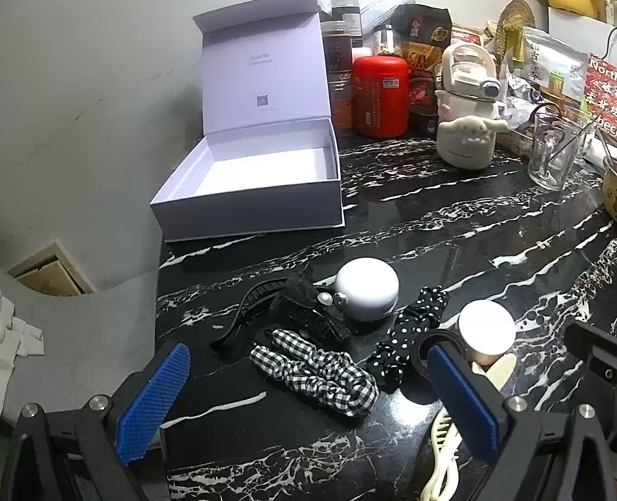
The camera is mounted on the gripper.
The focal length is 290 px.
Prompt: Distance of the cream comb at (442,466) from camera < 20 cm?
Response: Yes.

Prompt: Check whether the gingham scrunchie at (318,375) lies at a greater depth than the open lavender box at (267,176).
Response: No.

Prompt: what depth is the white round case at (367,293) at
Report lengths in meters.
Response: Approximately 0.204 m.

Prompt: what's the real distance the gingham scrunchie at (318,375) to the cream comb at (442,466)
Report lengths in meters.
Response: Approximately 0.103 m.

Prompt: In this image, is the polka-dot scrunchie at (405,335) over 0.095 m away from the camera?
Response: Yes.

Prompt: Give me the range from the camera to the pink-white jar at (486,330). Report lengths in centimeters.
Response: Approximately 17.6 cm.

